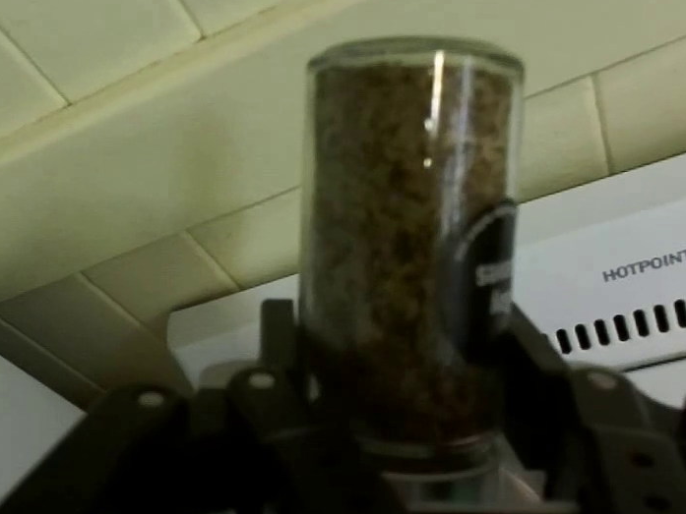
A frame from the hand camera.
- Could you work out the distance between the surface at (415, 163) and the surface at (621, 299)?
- 34.4cm.
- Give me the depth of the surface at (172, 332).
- 49.1cm.
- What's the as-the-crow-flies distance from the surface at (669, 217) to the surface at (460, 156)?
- 32.1cm.
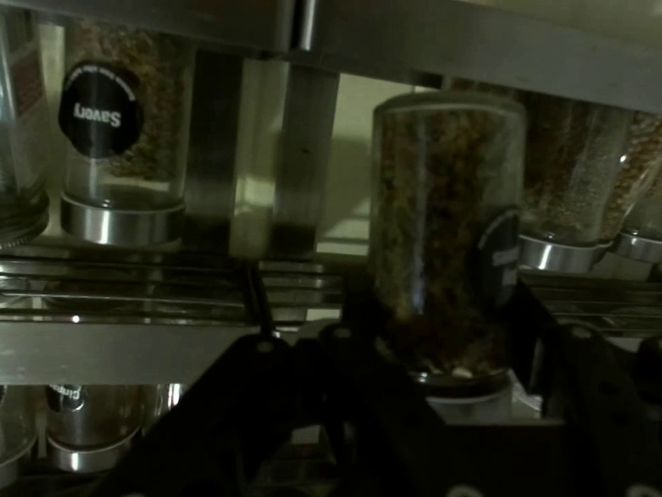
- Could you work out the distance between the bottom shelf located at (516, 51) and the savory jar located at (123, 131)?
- 14.4cm.
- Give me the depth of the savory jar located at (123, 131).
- 17.5cm.
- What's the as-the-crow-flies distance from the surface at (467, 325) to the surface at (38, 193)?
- 18.8cm.
